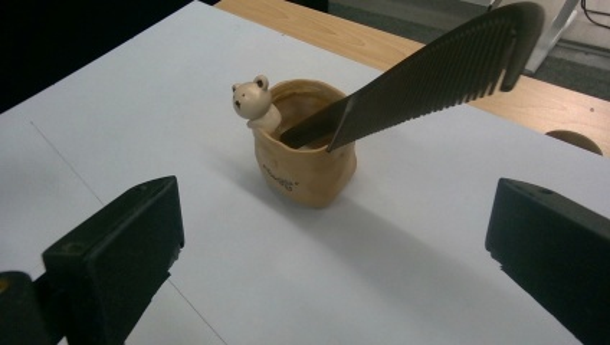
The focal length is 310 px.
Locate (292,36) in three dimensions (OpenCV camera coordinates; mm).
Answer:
(-17, -198, 456)

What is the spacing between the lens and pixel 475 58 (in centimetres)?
11.0

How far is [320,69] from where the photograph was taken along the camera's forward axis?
371 millimetres

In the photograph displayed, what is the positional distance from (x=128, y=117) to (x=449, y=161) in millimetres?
348

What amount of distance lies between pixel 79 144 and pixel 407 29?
5.129 feet

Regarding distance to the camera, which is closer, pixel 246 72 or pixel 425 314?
pixel 425 314

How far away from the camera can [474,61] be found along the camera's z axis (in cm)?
11.0

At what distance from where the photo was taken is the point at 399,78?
0.495 ft

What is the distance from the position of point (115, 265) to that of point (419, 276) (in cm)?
20.8

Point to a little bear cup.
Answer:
[305, 144]

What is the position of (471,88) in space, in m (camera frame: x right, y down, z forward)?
(0.055, -0.028, 0.104)

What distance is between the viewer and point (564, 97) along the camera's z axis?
1.087 feet

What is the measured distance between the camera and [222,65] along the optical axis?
398 millimetres

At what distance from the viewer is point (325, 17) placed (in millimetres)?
475

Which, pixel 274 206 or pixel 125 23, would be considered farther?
pixel 125 23

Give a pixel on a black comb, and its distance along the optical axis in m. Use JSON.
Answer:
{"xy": [432, 79], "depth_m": 0.126}

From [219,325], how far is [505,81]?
0.222 m

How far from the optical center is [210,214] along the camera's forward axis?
0.895 ft

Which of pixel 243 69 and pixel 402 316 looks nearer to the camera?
pixel 402 316
